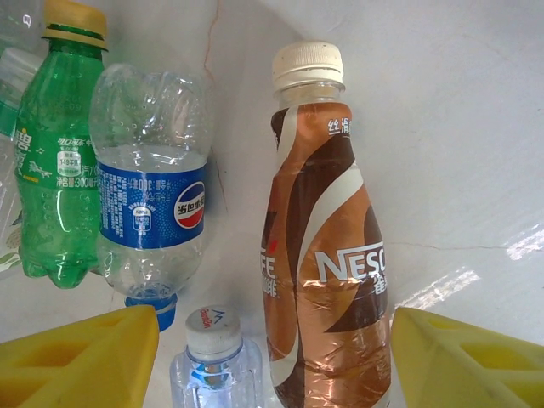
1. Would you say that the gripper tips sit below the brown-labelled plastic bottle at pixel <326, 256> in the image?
yes
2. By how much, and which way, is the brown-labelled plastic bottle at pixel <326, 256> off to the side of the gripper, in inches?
0.7 right
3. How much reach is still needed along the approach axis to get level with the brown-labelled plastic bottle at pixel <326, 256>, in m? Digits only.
0.032
